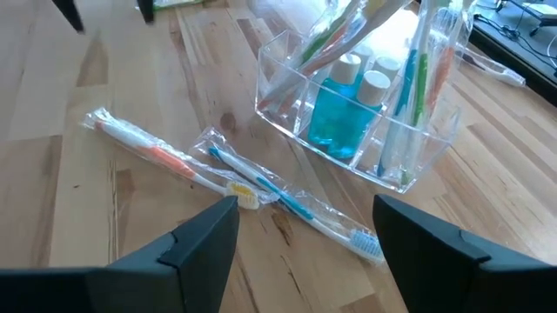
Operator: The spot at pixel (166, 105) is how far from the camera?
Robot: ~306 millimetres.
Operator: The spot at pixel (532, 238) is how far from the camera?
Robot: ~263 millimetres.
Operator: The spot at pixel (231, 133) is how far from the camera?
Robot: ~293 millimetres.
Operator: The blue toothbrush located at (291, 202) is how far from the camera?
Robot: ~244 millimetres.
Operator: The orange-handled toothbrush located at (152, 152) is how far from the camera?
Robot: ~260 millimetres.
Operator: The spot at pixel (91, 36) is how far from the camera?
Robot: ~364 millimetres.
